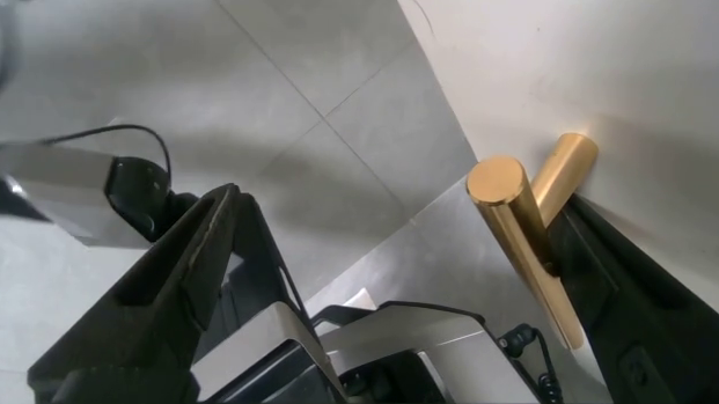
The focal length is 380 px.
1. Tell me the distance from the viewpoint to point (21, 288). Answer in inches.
24.4
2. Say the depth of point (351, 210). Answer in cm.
82.6
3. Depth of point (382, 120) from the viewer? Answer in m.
0.689
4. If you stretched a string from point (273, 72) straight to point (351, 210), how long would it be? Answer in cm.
35.5
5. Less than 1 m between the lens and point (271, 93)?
yep
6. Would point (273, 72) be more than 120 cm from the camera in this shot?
nope
